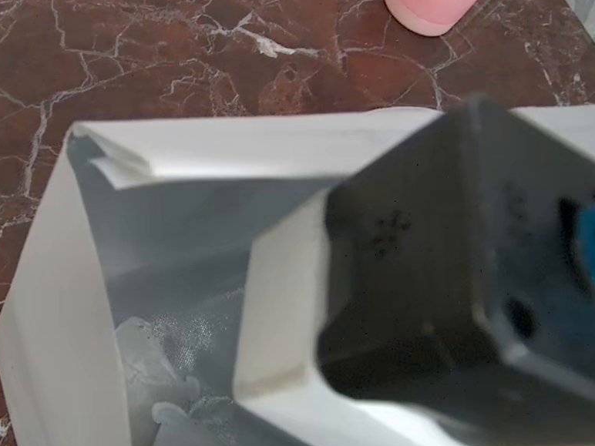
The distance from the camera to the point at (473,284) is 7.6 cm.
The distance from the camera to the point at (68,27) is 42.2 cm.
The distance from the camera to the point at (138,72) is 43.7 cm.
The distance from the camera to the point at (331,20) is 57.4 cm.
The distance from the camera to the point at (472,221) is 8.1 cm.
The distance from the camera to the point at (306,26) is 55.4 cm.
